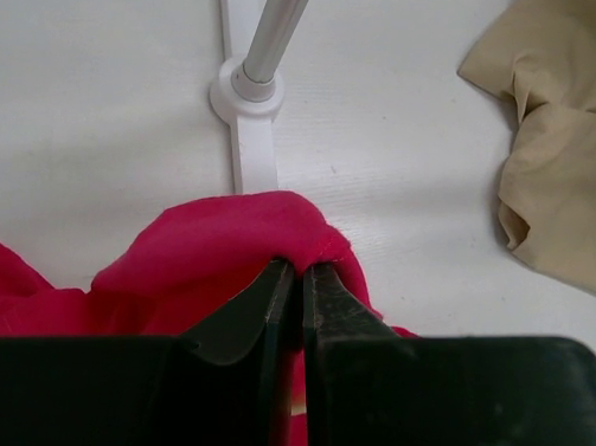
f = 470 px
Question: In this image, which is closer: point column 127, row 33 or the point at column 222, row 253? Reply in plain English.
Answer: The nearer one is the point at column 222, row 253.

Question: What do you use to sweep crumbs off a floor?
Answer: A broom

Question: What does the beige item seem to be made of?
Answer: Fabric

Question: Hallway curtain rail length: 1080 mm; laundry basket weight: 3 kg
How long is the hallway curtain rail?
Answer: 1080 mm

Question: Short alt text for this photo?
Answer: Robot gripper holding red cloth

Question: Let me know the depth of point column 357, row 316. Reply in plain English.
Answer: Roughly 0.089 meters.

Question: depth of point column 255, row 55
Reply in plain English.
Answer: Close to 0.325 meters.

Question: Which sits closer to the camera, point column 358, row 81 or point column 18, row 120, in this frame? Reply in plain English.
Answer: point column 18, row 120

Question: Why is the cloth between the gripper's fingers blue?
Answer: The cloth between the gripper's fingers is actually red, not blue.

